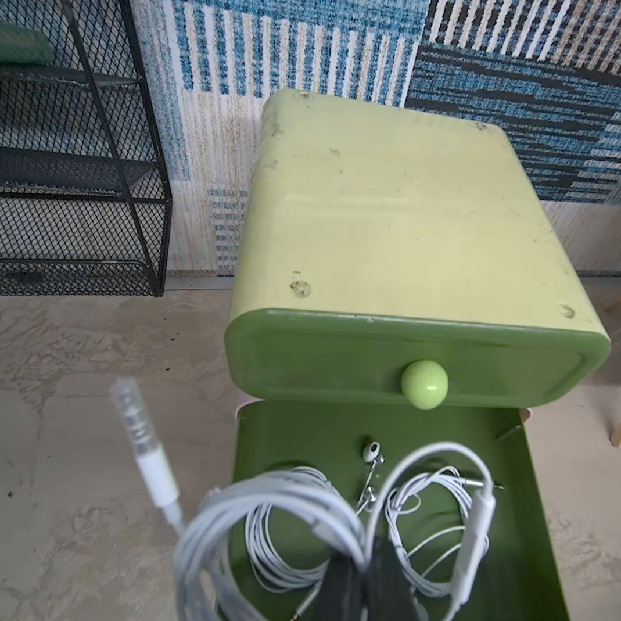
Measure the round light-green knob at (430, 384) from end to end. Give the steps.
Actual span ≈ 2.3 cm
Edges: (401, 384), (448, 384)
Apparent span = 448 − 401 = 47 px
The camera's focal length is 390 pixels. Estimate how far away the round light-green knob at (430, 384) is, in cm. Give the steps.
Depth = focal length × actual span ÷ apparent span = 390 × 2.3 ÷ 47 = 19.1 cm
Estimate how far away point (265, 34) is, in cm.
32.0
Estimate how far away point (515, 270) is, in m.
0.202
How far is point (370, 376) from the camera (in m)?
0.198
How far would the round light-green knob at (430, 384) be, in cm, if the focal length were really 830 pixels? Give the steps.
Depth = focal length × actual span ÷ apparent span = 830 × 2.3 ÷ 47 = 40.6 cm
